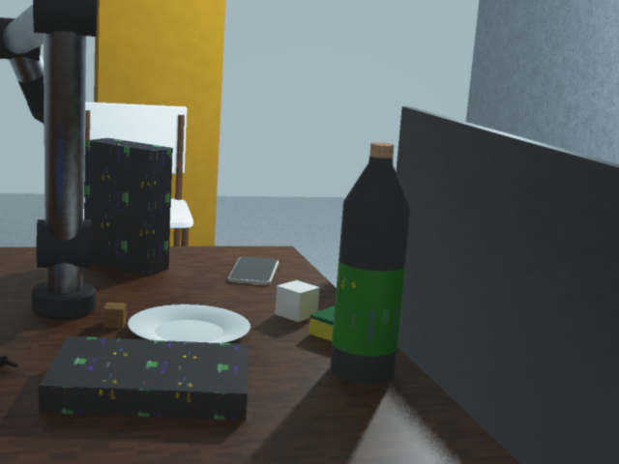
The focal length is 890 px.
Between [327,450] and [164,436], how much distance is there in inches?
7.08

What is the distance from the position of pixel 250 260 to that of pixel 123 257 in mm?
244

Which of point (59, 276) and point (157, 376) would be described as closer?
point (157, 376)

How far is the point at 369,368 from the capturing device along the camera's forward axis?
1158mm

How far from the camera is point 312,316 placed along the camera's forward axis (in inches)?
52.08

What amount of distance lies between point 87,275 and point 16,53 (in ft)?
1.33

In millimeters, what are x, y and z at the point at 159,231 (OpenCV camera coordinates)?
(-267, -1, 1575)

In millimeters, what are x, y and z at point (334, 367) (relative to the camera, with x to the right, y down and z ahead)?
(33, 181, 1184)

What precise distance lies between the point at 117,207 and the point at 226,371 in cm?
58.2

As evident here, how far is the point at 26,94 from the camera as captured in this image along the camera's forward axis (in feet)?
5.26

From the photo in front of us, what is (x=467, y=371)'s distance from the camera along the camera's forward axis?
62.13 inches

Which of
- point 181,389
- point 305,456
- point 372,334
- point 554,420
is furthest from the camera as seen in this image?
point 554,420

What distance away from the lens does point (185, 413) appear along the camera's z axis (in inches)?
40.47

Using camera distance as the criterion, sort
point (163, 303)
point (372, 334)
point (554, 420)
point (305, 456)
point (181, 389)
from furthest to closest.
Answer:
1. point (163, 303)
2. point (554, 420)
3. point (372, 334)
4. point (181, 389)
5. point (305, 456)

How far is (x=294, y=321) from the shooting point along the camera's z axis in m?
1.39

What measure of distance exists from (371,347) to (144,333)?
32.9cm

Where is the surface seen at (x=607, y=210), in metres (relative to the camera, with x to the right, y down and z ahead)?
(0.399, -0.029, 1.189)

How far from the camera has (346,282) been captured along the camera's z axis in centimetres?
114.6

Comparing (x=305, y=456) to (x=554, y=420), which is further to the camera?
(x=554, y=420)

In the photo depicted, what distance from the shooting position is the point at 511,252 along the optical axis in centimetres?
143.3

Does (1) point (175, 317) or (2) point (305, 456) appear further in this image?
(1) point (175, 317)

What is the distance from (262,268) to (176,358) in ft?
1.77

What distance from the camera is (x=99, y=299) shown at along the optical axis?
142.8cm
